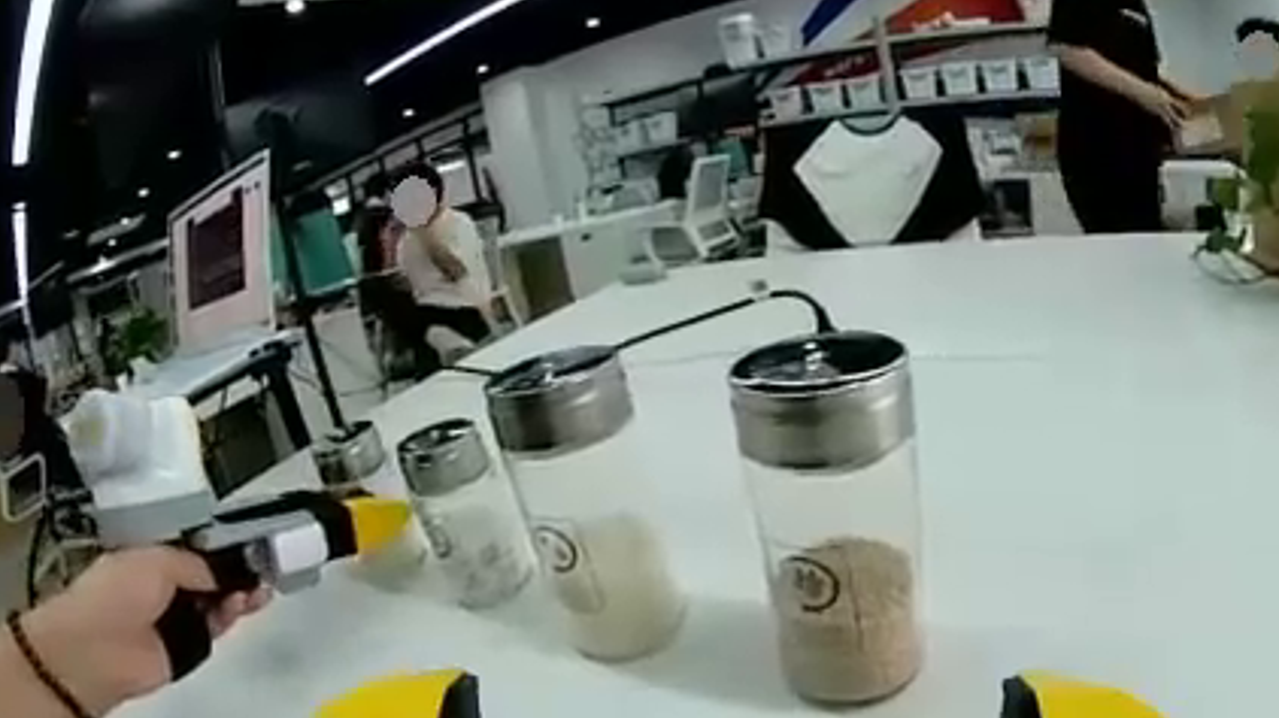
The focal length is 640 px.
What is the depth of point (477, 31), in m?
4.756
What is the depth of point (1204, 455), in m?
0.293
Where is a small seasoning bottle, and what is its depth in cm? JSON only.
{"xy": [822, 404], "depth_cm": 16.5}
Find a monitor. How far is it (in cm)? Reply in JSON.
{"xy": [216, 231], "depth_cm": 65.1}
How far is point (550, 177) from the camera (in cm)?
564.3
